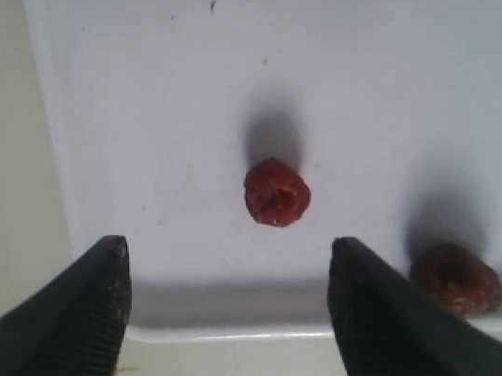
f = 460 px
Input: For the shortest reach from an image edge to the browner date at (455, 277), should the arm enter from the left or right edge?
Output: right
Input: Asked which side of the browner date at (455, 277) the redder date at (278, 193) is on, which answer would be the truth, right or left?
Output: left
